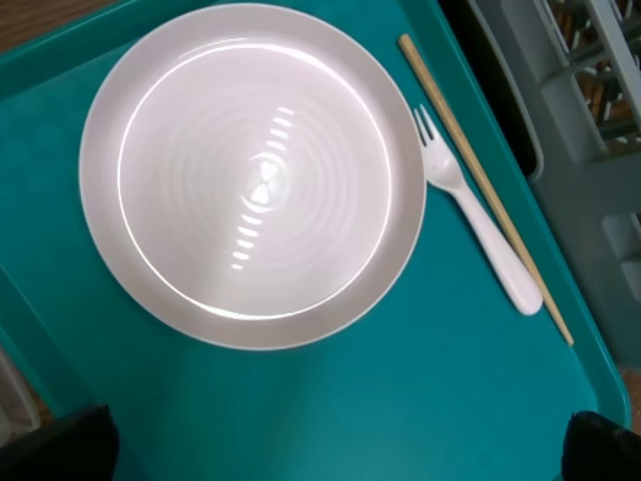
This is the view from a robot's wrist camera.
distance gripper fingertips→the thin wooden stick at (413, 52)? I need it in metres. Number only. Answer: 0.259
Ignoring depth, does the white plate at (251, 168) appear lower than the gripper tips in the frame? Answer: no
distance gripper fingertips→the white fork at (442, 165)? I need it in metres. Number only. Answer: 0.233
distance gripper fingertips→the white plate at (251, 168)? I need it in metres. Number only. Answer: 0.200
